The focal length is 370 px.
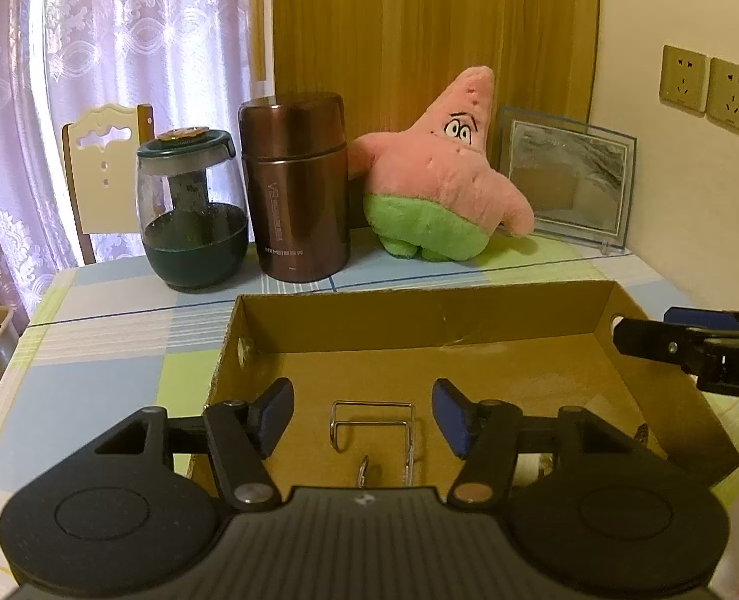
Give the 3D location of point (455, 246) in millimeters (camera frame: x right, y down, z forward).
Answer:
(95, -59, 406)

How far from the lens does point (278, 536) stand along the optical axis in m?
0.05

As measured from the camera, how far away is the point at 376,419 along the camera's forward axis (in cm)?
26.0

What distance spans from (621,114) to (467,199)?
353mm

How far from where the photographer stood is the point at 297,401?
0.27 m

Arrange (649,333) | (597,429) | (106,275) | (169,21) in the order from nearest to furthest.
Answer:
(597,429)
(649,333)
(106,275)
(169,21)

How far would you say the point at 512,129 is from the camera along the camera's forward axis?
453 millimetres

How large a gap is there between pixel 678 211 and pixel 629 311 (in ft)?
0.86

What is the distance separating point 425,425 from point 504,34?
0.49 meters

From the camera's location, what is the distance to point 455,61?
1.318 ft

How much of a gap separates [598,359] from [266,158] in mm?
369

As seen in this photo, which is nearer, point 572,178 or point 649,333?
point 649,333

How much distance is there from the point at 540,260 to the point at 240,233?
0.36 metres

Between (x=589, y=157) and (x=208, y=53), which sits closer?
(x=589, y=157)

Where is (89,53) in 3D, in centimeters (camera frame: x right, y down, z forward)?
(-92.1, -81.0, 75.9)

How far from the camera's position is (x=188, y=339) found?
32.0 centimetres

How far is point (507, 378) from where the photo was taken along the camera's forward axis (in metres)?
0.29

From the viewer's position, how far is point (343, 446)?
9.52 inches

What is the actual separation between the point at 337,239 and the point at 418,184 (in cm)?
10.7

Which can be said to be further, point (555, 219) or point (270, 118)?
point (555, 219)

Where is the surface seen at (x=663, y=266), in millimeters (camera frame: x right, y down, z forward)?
(435, -48, 425)

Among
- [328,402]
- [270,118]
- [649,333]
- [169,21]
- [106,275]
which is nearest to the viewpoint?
[649,333]

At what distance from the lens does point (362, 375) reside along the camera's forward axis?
293 mm
